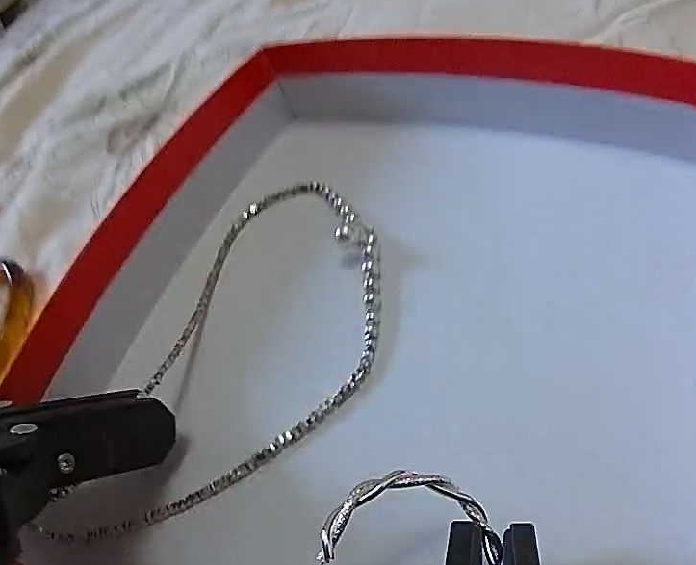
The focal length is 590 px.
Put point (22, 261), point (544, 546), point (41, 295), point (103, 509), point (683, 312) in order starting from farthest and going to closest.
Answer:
point (22, 261), point (41, 295), point (103, 509), point (683, 312), point (544, 546)

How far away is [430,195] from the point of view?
0.20 meters

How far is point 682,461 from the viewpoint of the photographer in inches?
4.53

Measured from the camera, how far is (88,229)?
0.27m

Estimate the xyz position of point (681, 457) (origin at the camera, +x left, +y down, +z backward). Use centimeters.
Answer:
(-7.5, 3.9, -11.6)

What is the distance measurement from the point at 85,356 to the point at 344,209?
10.2 centimetres

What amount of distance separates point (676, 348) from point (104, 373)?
0.588ft

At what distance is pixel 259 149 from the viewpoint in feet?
0.81

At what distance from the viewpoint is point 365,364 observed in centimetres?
16.5

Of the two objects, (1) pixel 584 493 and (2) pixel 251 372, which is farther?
(2) pixel 251 372

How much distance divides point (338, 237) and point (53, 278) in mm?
149

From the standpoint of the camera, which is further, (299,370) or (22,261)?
(22,261)

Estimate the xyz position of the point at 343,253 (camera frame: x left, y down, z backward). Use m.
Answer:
(0.002, -0.010, -0.197)

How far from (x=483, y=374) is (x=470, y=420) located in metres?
0.01

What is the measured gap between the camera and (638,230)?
0.540 feet

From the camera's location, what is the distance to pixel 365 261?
192mm

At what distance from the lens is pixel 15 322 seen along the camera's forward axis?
9.47 inches

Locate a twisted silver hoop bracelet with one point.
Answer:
(400,481)

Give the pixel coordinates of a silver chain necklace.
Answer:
(372, 329)
